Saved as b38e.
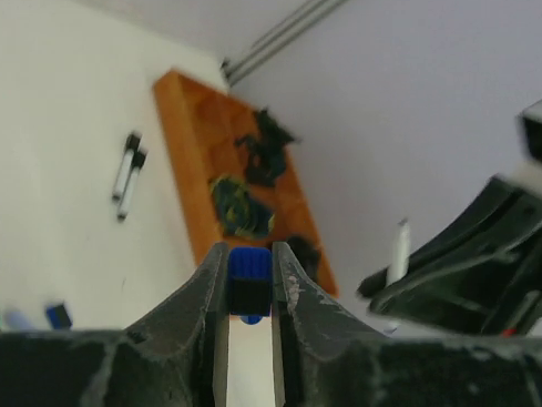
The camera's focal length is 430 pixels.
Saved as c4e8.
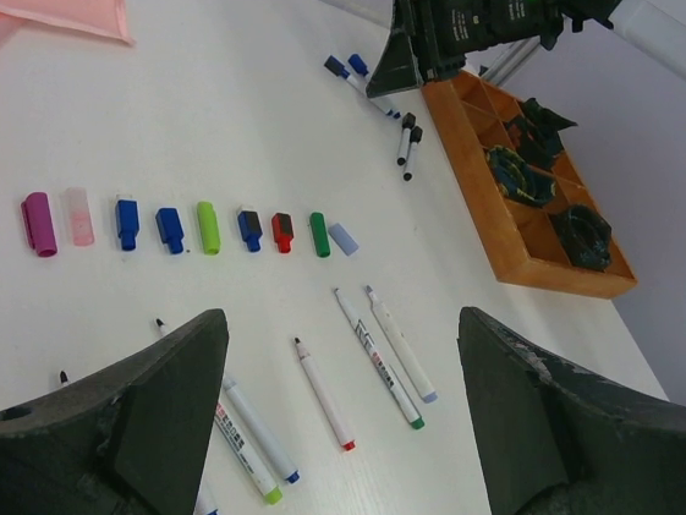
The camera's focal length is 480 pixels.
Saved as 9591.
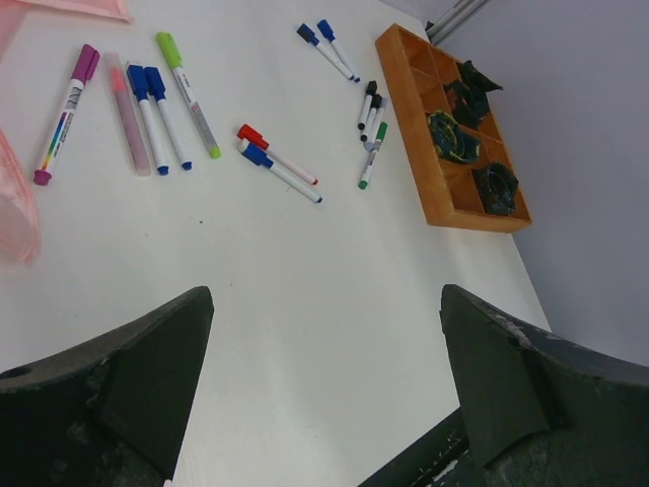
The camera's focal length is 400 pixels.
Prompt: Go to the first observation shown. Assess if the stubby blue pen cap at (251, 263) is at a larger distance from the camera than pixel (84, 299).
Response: No

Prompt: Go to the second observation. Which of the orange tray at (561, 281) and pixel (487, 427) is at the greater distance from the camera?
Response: orange tray at (561, 281)

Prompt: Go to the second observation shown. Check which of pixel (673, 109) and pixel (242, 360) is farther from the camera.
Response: pixel (673, 109)

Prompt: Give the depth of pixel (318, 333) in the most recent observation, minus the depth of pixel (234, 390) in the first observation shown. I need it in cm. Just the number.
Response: -8.9

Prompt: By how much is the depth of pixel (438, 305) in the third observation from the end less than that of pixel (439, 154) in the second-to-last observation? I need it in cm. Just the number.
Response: 35.7

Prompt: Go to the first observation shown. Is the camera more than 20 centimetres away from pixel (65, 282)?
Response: Yes

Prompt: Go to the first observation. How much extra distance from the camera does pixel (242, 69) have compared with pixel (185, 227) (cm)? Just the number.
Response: 31.1

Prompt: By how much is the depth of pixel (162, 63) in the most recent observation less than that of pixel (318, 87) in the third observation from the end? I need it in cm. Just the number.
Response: 40.2

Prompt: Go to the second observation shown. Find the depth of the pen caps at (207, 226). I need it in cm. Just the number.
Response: 35.5

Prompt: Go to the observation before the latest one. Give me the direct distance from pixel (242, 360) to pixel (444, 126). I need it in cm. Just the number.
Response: 46.5

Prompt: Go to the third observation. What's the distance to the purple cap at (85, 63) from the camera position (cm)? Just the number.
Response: 33.4

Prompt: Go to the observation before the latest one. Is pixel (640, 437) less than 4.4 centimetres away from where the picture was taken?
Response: No

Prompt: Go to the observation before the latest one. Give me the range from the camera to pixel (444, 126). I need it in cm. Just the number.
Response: 65.7

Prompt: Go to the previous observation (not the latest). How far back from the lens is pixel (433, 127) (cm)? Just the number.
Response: 66.5

